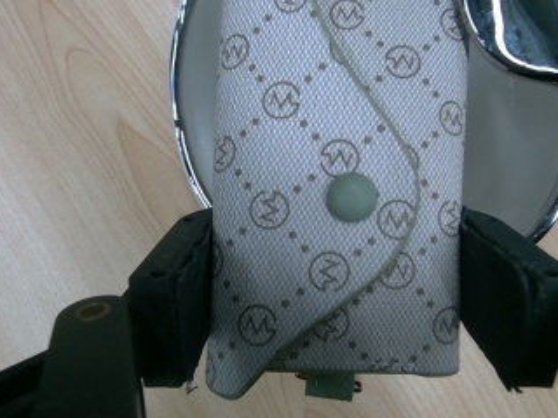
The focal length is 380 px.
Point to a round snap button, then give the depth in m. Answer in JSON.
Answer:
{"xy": [339, 187], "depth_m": 0.080}

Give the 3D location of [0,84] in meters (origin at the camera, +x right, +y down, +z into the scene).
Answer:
(-0.136, -0.061, 0.194)

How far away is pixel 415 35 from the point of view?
0.081 m

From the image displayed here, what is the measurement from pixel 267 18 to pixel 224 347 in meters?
0.073

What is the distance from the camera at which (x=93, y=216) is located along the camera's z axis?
198 millimetres

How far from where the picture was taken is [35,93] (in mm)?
195

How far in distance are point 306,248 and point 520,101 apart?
0.285ft

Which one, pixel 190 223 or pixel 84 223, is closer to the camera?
pixel 190 223

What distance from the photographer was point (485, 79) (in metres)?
0.123

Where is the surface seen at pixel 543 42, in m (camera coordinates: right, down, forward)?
(0.064, -0.040, 0.087)

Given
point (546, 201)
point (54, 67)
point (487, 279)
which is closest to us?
point (487, 279)

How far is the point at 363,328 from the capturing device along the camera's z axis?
80mm

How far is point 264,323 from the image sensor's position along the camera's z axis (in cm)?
8.2

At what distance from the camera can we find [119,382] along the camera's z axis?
5.2cm

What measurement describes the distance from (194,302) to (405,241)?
0.148 ft

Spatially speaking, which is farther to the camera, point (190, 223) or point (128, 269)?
point (128, 269)

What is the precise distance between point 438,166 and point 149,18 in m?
0.177

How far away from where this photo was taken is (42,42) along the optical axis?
0.638ft
